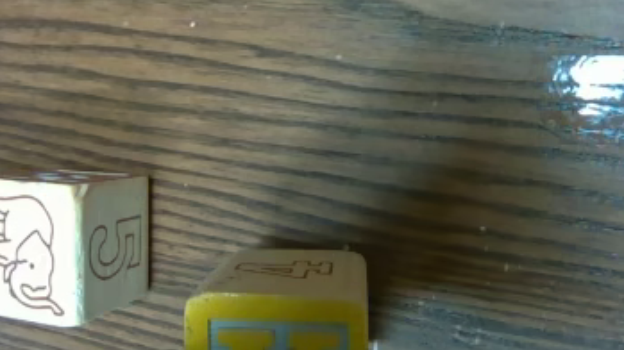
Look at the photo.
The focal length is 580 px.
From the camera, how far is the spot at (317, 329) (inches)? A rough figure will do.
3 inches or so.
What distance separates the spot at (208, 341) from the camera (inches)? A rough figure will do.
Looks like 3 inches.
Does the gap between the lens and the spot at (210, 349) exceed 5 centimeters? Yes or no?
yes
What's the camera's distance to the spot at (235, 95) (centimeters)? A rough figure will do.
That's 14 centimeters.
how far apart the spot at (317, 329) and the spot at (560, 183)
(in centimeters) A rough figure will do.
It comes to 6 centimeters.
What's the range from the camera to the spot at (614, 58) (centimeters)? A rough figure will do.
Somewhere near 11 centimeters.
